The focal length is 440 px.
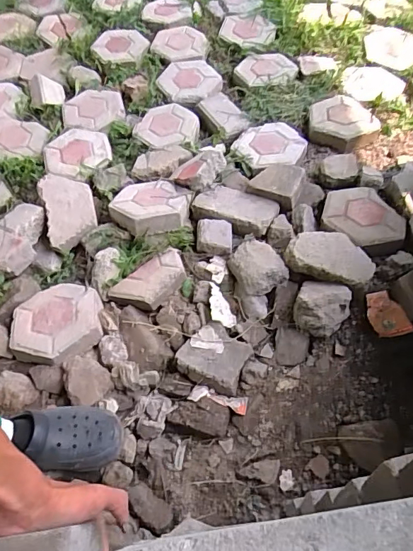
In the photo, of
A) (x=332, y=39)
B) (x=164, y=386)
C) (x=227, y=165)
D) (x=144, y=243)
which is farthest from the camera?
(x=332, y=39)

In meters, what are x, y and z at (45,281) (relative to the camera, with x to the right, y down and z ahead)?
(-0.396, 0.015, 1.071)

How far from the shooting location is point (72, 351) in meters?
0.920

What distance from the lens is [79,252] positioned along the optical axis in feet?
3.631

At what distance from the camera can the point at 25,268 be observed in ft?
3.510

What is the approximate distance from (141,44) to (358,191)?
92.9 cm

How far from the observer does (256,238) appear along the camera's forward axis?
1.077 metres

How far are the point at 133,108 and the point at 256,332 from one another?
853 mm

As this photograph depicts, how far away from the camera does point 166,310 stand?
1.010 m

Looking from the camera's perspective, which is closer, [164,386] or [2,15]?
[164,386]

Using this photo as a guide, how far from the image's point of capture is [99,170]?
1240 mm

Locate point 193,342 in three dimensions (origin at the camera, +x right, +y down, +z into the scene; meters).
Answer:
(-0.029, 0.147, 0.960)

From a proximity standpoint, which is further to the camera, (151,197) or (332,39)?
(332,39)

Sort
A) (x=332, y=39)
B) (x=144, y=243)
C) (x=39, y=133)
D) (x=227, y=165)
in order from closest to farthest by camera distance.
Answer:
(x=144, y=243) → (x=227, y=165) → (x=39, y=133) → (x=332, y=39)

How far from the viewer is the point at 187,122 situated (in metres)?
1.315

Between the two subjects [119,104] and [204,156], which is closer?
[204,156]

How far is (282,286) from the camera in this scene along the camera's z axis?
3.309 ft

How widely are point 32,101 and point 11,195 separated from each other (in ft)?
1.284

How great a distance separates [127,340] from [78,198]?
0.409m

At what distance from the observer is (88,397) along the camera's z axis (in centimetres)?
87.2

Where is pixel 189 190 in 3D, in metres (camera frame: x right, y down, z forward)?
(-0.046, -0.226, 1.152)

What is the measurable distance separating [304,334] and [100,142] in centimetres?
84.5

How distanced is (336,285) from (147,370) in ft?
1.492
